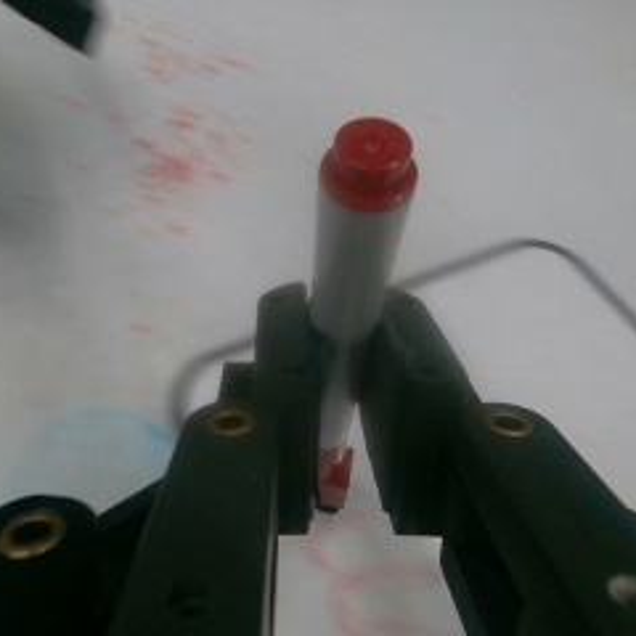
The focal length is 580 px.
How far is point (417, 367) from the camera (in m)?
0.079
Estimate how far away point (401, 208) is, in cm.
7.2
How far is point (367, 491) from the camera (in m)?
0.160
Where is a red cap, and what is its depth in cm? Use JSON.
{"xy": [369, 168], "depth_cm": 6.7}
